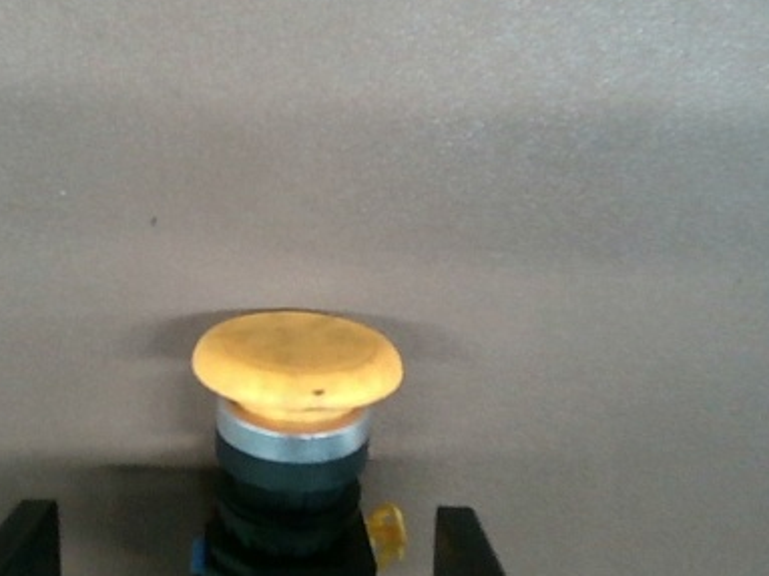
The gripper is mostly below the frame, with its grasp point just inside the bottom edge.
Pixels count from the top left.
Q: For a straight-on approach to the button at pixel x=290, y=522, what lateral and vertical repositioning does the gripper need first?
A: 0.009 m to the right / 0.018 m up.
